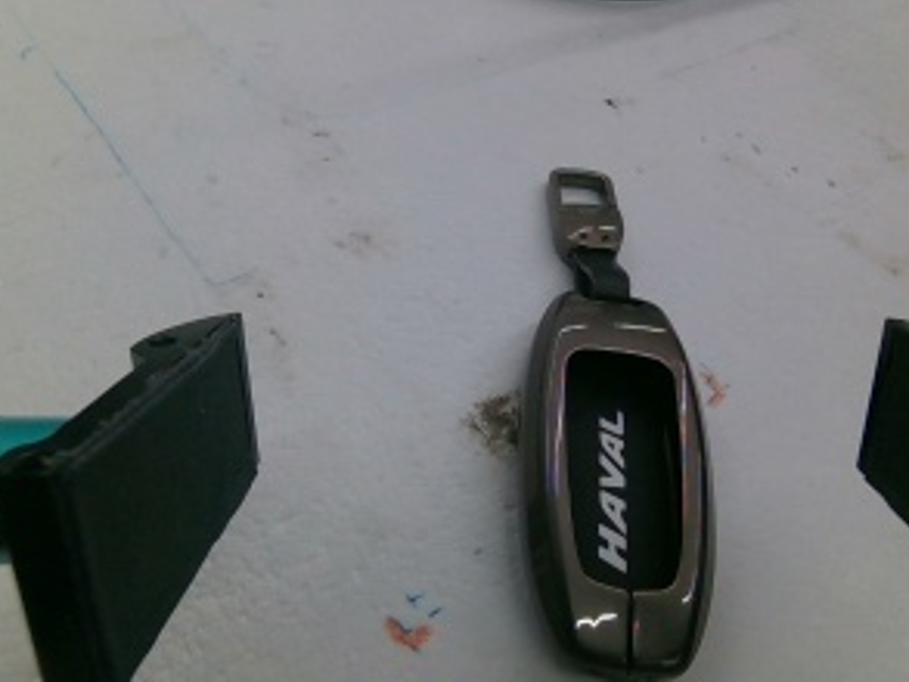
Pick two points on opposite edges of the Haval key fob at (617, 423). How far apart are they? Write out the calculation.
Physical size ≈ 4.1 cm
Endpoints: (524, 430), (700, 418)
Size in the image = √((700 − 524)² + (430 − 418)²) = 176 px
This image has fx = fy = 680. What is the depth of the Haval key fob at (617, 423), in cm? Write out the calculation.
Depth = focal length × physical size ÷ size in the image = 680 × 4.1 ÷ 176 = 15.8 cm
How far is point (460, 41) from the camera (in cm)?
29.4
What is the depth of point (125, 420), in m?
0.065
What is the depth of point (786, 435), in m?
0.174
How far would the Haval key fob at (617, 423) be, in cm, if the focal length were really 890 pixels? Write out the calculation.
Depth = focal length × physical size ÷ size in the image = 890 × 4.1 ÷ 176 = 20.7 cm
